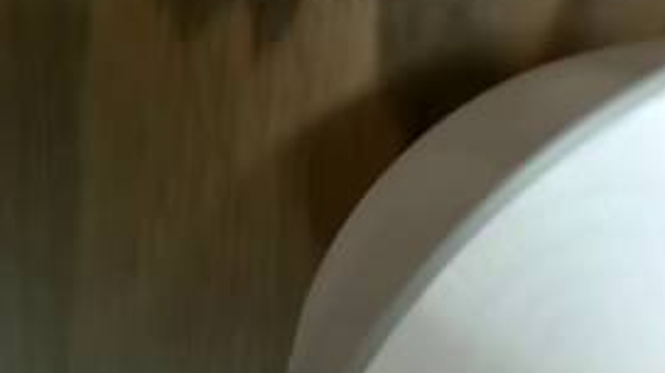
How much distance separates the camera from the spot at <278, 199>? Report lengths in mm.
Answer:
140mm.
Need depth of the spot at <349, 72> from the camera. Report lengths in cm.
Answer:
13.4cm.
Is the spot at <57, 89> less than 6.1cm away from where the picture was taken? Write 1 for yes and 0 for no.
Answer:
0
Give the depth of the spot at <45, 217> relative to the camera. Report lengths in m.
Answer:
0.137m.
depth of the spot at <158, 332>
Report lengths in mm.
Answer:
146mm.
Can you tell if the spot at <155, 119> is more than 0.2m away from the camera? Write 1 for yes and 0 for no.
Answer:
0
